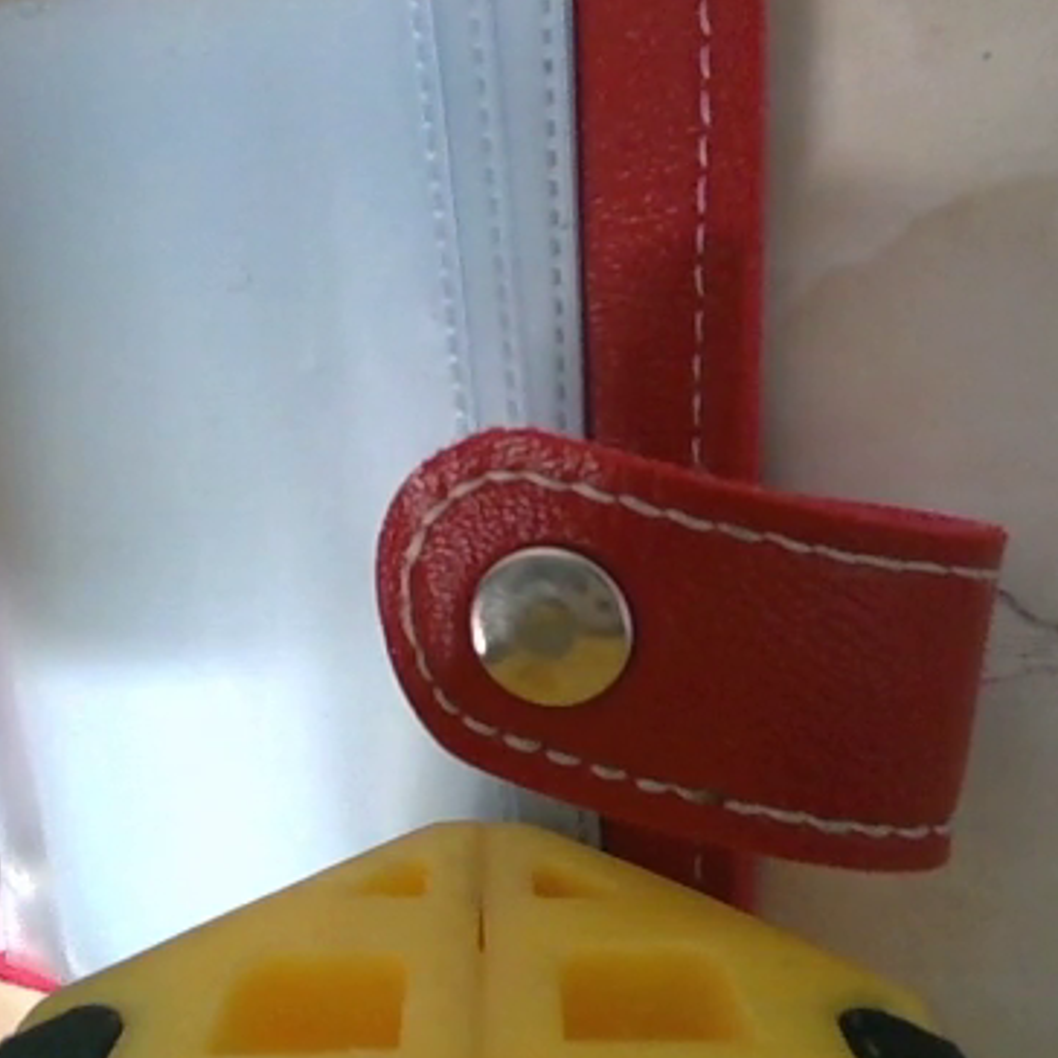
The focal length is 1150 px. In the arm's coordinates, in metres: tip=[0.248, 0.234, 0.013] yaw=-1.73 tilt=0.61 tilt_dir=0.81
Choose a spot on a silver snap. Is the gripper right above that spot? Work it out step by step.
Silver snap: pixel (553, 626)
Spot straight below the gripper: (522, 853)
Error right in the picture ≈ 0.014 m
Error up in the picture ≈ 0.028 m
Picture right, in the arm's axes = (cos(yaw), sin(yaw)) = (cos(-1.73), sin(-1.73)) = (-0.159, -0.987)
Picture up, in the arm's axes = (-sin(yaw), cos(yaw)) = (0.987, -0.159)
Move = error right × picture right + error up × picture up = 0.014 × (-0.159, -0.987) + 0.028 × (0.987, -0.159) = (0.025, -0.018) m
New position = tip + move = (0.248, 0.234) + (0.025, -0.018) = (0.273, 0.216) m
Length of the move = √(0.025² + (-0.018)²) = 0.031 m
Lined up (within 0.02 m)? 0.031 ≥ 0.02, so no
